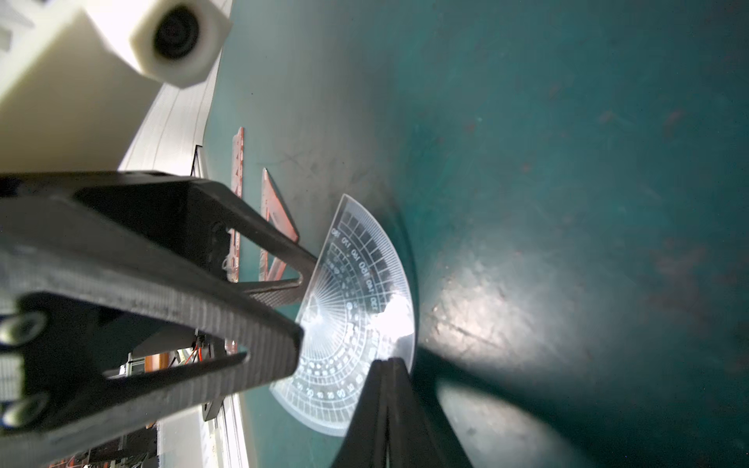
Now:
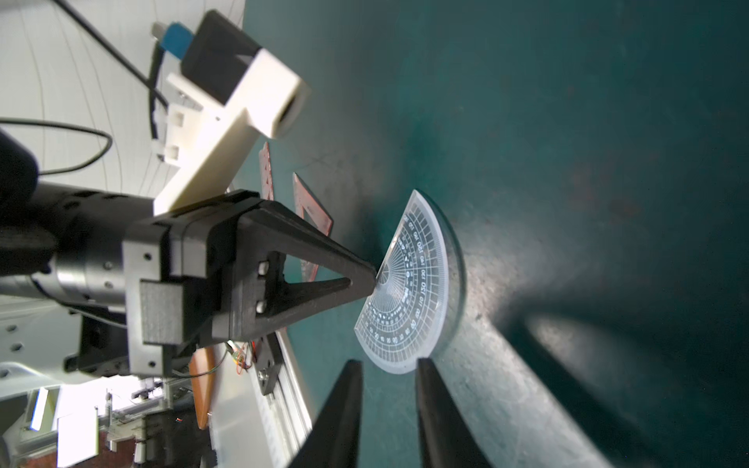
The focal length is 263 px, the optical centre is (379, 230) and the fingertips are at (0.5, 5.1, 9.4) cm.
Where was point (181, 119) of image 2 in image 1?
[9, 39]
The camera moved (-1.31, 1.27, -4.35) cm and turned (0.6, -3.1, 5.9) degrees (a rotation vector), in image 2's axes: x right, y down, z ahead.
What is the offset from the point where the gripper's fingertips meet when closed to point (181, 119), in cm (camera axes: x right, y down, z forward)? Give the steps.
In image 1: (9, 39)
Lens distortion: small
Without the rotation = (9, 39) rotated by (-0.6, 3.1, -5.9) degrees = (35, 92)
Disparity in x = 35 - 181 = -146 px
Pixels from centre = 35 - 379 = -344 px
Depth = (focal length · move right - pixels from centre · move ahead) / disparity = (263 · (-1.31) - (-344) · (-4.35)) / (-146) = (-344.53 - 1496.4) / (-146) = -1840.93 / (-146) = 12.6 cm
Right of the camera ≈ -9.5 cm
Down from the camera ≈ -5.0 cm
From the fingertips = (right, down, depth) - fingertips = (-9.5, -5.0, 12.6) - (0.5, 5.1, 9.4) = (-10.0, -10.1, 3.2) cm
Between the fingers? no
